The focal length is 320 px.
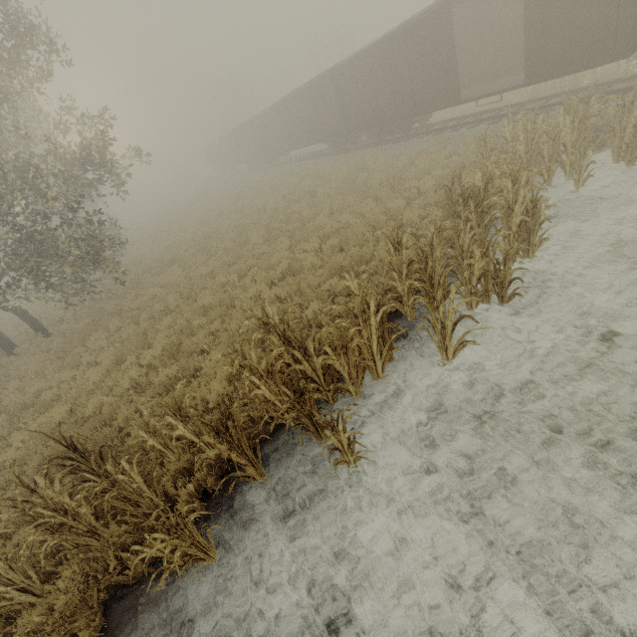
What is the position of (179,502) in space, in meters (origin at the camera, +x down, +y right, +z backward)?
(2.63, -1.99, -4.55)

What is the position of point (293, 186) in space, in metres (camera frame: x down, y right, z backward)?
(-9.03, -1.74, -21.81)

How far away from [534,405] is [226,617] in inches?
185

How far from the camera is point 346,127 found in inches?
832

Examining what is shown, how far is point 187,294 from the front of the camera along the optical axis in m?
11.4

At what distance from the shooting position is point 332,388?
16.1 feet

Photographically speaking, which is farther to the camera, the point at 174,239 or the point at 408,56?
the point at 174,239

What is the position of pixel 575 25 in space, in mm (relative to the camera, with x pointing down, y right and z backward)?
(-9146, 8028, -9938)

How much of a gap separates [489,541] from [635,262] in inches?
226

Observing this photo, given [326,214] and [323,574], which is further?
[326,214]

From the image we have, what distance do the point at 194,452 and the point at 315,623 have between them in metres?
2.91

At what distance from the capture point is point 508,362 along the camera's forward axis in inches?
199

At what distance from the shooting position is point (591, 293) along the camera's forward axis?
18.4 feet

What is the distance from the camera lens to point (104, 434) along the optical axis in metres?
6.33

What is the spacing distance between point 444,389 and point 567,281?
3.39 meters

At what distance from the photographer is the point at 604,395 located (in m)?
4.23

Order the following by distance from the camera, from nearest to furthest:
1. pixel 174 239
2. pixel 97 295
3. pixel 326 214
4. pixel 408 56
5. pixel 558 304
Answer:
pixel 558 304, pixel 326 214, pixel 408 56, pixel 97 295, pixel 174 239

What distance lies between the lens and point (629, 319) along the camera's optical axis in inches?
195

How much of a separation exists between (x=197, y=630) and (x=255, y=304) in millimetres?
6801

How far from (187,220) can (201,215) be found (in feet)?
4.11

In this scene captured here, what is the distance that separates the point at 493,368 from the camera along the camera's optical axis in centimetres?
508

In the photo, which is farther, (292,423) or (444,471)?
(292,423)

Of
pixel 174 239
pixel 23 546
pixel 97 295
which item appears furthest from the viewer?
pixel 174 239
